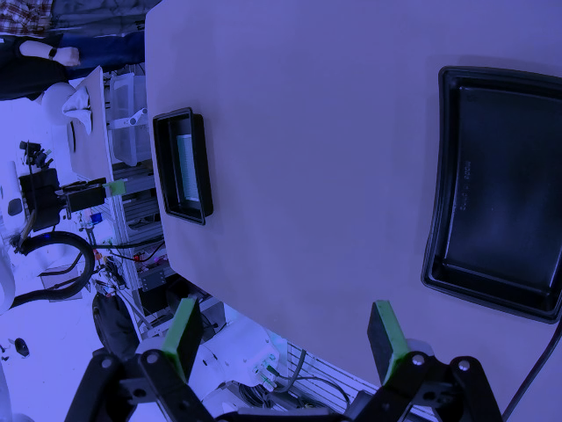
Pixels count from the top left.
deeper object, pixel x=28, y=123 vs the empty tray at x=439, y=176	Pixel x=28, y=123.
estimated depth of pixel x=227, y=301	575 millimetres.
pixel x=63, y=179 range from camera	2252 millimetres.
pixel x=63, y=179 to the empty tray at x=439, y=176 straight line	2864 millimetres.
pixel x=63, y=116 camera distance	1380 millimetres.
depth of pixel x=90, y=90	1304 millimetres.
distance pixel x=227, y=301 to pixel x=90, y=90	1397 millimetres.
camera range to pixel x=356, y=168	318 millimetres.
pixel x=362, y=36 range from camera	265 millimetres.
